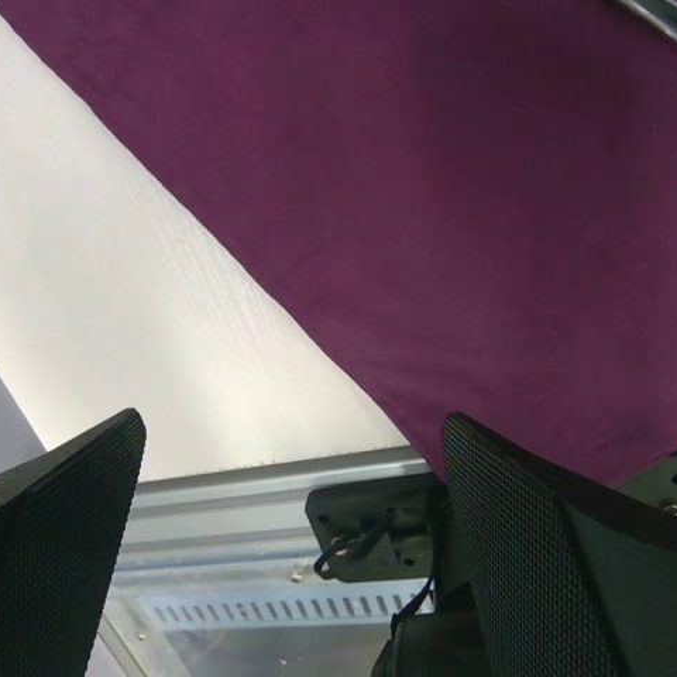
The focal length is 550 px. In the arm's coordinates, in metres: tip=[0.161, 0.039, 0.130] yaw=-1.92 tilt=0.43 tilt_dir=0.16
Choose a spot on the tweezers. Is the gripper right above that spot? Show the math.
Tweezers: at (670, 21)
Spot straight below the gripper: (349, 269)
Error right in the image ~ 0.105 m
Error up in the image ~ 0.099 m
Image right, in the arm's axes = (cos(yaw), sin(yaw)) = (cos(-1.92), sin(-1.92)) = (-0.342, -0.940)
Image up, in the arm's axes = (-sin(yaw), cos(yaw)) = (0.940, -0.342)
Move = error right * image right + error up * image up = 0.105 * (-0.342, -0.940) + 0.099 * (0.940, -0.342) = (0.057, -0.133) m
Target = tip + move = (0.161, 0.039) + (0.057, -0.133) = (0.218, -0.094) m
Distance to move = sqrt(0.057**2 + (-0.133)**2) = 0.145 m
Lined up (within 0.02 m)? 0.145 >= 0.02, so no
